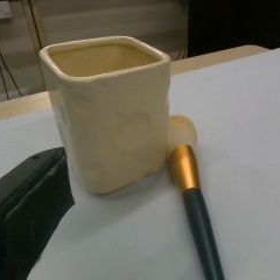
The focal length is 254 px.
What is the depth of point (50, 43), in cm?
130.6
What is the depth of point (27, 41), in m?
1.22
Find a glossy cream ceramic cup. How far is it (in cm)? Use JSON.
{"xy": [106, 110], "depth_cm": 16.9}
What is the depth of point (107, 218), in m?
0.20
